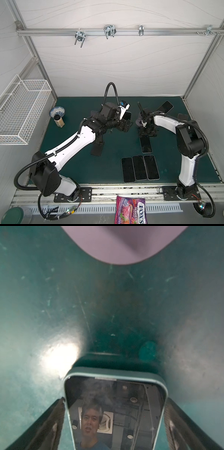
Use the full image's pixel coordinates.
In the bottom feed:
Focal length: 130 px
(1) how far r the fingers from the flat phone at (115, 419)
Report lengths in mm. Roughly is fine.
Solution: Around 13 mm.
